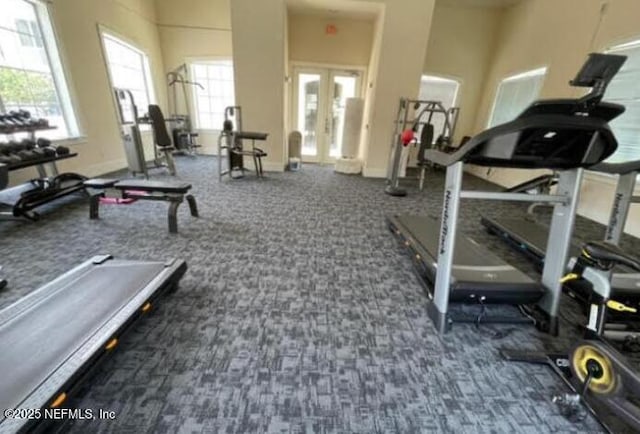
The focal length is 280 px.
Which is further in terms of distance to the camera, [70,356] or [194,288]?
[194,288]

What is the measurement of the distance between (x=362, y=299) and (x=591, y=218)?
452 cm

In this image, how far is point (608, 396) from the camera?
1.18 metres

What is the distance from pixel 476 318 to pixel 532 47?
6517 mm

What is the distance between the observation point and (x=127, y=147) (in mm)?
4672

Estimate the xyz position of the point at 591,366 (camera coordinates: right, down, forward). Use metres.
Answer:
(1.23, 0.68, 1.26)

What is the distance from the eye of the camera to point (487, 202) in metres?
4.83

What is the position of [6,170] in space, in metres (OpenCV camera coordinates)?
(-2.93, -0.43, 2.60)

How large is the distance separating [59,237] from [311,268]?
2.56 meters

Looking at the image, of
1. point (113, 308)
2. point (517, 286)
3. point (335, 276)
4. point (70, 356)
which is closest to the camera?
point (70, 356)

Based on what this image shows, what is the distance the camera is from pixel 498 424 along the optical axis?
124 cm

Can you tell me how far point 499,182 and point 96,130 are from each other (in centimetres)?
845

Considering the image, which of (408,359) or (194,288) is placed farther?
(194,288)

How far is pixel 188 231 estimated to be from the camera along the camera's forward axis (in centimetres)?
304

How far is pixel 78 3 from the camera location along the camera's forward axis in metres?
4.73

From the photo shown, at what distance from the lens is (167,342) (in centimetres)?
158

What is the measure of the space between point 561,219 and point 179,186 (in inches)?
132

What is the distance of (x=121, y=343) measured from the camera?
5.09ft

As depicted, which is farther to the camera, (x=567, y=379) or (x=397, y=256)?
(x=397, y=256)

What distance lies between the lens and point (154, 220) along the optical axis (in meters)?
3.29

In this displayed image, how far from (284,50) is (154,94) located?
158 inches

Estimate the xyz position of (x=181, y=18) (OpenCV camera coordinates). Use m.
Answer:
(-3.61, -5.18, 7.25)

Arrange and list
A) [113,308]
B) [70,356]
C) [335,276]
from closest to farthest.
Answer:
[70,356] → [113,308] → [335,276]
